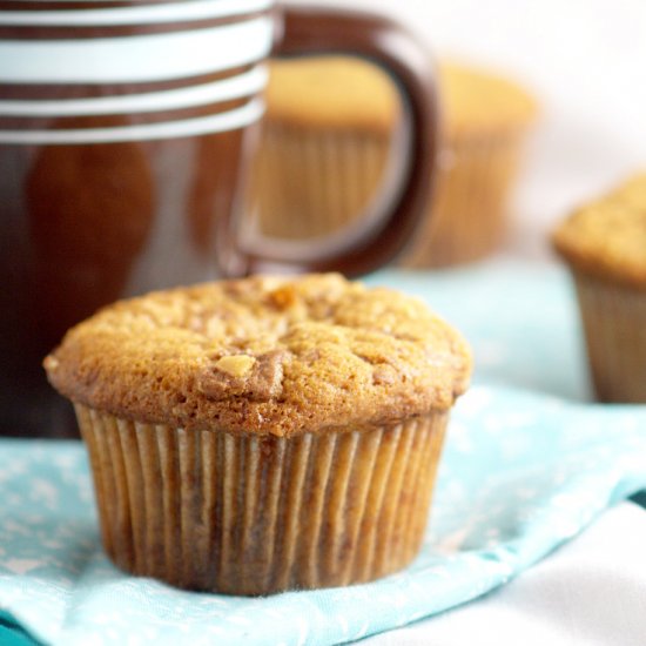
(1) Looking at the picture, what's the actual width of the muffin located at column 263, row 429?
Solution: About 6.5 cm.
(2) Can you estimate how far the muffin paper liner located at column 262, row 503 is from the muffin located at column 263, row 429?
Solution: Approximately 1.9 cm.
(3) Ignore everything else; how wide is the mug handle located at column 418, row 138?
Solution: Somewhere near 4.3 cm.
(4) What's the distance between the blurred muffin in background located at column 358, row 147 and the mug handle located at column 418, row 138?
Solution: Approximately 9.9 cm.
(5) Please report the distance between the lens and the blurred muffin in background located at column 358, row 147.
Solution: About 55.5 cm from the camera.
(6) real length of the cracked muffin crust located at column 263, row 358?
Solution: Around 7.6 cm, longest side.
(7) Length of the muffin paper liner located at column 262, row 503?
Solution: About 6.0 cm, I think.
